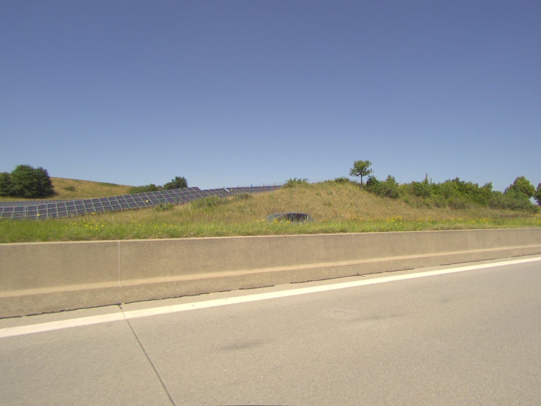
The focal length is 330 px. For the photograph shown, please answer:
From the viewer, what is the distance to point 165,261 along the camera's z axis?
5.43m

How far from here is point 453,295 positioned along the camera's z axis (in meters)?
5.88

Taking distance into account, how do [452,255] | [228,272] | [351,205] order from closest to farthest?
1. [228,272]
2. [452,255]
3. [351,205]

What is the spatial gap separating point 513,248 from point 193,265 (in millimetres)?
11539

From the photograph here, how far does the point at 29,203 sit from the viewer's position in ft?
139

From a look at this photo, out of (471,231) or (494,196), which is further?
(494,196)

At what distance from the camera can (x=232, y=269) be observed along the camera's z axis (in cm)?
607

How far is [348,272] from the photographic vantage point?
298 inches

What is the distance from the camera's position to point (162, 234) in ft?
18.5

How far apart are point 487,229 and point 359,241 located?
5.99m

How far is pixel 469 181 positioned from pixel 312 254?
73841 mm

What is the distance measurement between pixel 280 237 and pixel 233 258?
1125 mm

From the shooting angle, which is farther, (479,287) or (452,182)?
(452,182)

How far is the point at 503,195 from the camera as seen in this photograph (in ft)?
237

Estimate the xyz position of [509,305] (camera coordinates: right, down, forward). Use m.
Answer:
(3.72, 1.53, 5.35)

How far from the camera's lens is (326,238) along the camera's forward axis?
7.39 m

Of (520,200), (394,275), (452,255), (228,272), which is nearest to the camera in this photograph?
(228,272)

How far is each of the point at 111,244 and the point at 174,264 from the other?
3.45 feet

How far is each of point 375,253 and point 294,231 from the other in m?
2.35

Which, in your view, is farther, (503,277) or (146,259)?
(503,277)

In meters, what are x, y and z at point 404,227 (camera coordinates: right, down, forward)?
(3.66, 0.63, 9.29)

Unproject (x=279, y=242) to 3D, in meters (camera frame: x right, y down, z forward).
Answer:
(0.19, 0.76, 6.72)

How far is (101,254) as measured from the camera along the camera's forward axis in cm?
493
